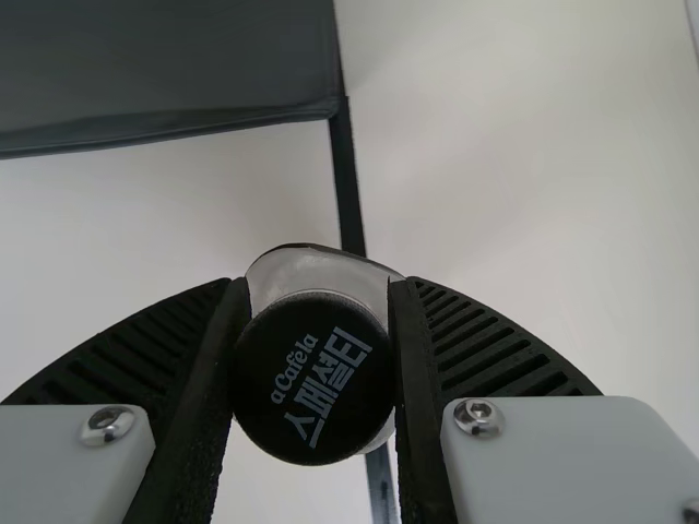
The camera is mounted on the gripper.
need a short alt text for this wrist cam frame Gripper holding a container with Korean lettering
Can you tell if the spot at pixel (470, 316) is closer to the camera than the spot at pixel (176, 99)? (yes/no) yes
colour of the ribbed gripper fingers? black
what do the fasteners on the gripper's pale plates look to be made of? shiny metal
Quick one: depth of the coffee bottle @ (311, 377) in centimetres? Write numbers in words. ten centimetres
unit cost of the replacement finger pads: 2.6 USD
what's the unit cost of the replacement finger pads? The replacement finger pads cost 2.6 USD each.
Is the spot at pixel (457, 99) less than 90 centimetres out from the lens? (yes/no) yes
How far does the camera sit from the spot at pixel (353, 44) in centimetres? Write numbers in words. thirty-six centimetres
